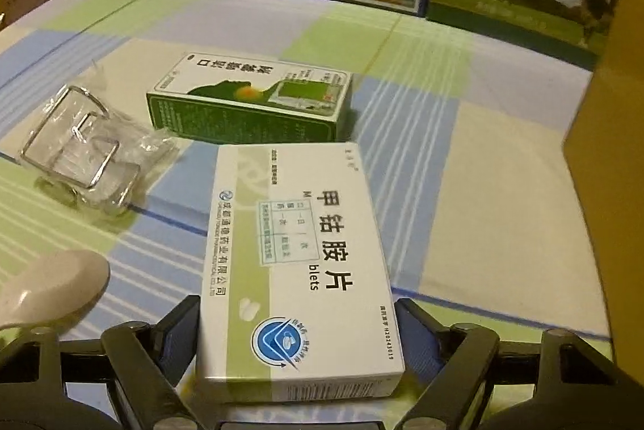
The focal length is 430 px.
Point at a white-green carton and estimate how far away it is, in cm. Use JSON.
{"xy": [298, 312], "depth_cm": 13.5}
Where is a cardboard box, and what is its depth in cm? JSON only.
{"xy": [219, 99], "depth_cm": 23.0}
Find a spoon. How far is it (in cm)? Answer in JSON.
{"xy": [68, 281], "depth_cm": 16.8}
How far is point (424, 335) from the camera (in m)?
0.11
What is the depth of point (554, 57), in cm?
36.3
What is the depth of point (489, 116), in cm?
28.0
